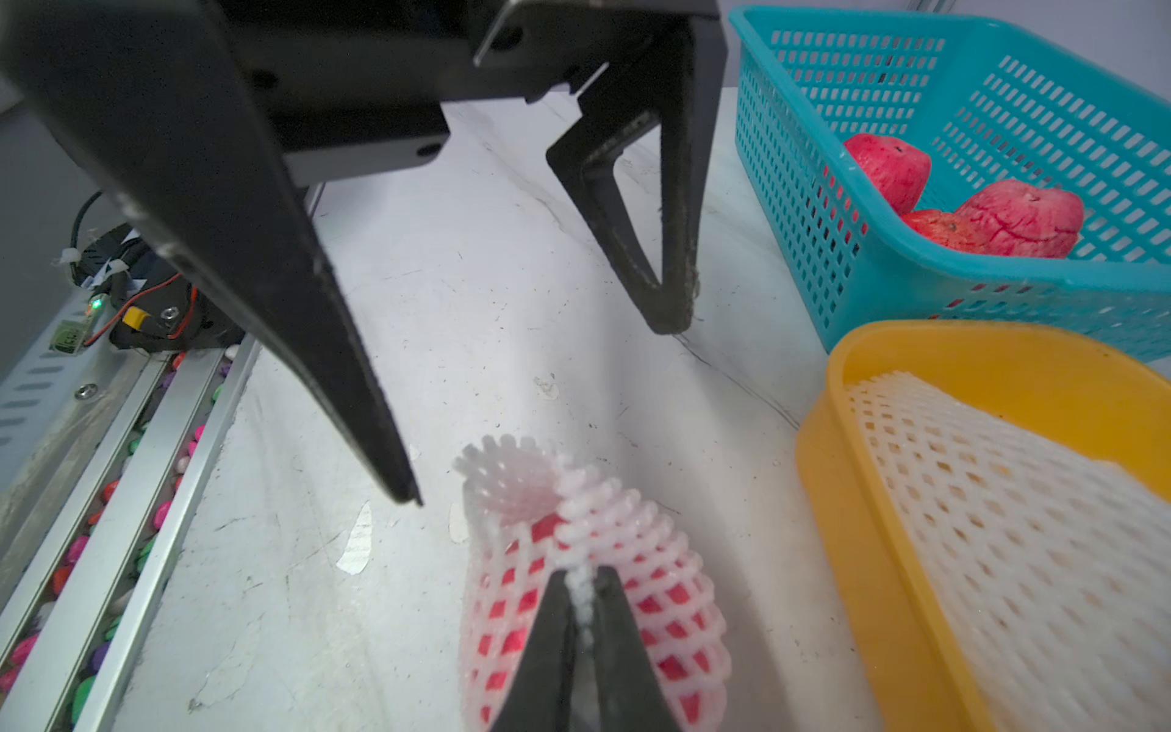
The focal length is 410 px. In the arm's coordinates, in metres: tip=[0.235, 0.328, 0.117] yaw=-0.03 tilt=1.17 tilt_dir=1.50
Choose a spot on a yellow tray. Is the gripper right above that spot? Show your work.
Yellow tray: at (1043, 377)
Going straight down, the gripper lands at: (581, 591)
Offset right in the image ≈ 0.240 m
Offset up in the image ≈ 0.105 m
Image right, in the arm's axes = (cos(yaw), sin(yaw)) = (cos(-0.03), sin(-0.03)) = (1.000, -0.030)
Image up, in the arm's axes = (-sin(yaw), cos(yaw)) = (0.030, 1.000)
Move = offset right × image right + offset up × image up = 0.240 × (1.000, -0.030) + 0.105 × (0.030, 1.000) = (0.243, 0.098) m
New position = tip + move = (0.235, 0.328) + (0.243, 0.098) = (0.478, 0.426) m
Length of the move = √(0.243² + 0.098²) = 0.262 m
Lined up (within 0.02 m)? 0.262 ≥ 0.02, so no
